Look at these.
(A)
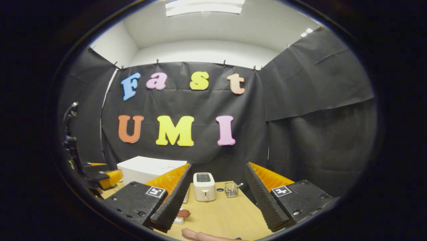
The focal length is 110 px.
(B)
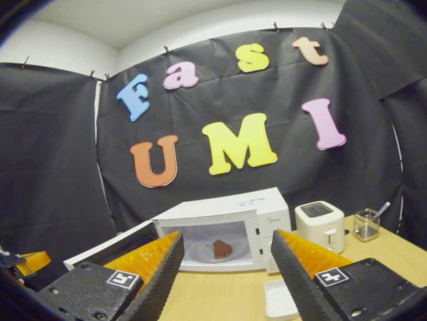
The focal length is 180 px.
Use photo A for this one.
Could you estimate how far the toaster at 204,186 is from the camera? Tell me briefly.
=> The depth is 49.7 cm.
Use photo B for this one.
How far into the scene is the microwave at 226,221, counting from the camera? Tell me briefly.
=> I'd say 48.1 cm.
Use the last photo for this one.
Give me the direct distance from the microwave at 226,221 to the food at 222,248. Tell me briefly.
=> Around 21.0 cm.
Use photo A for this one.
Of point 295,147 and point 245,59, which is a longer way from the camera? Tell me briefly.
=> Point 245,59 lies farther out.
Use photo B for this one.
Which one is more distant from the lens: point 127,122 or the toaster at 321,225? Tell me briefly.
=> Point 127,122 is deeper.
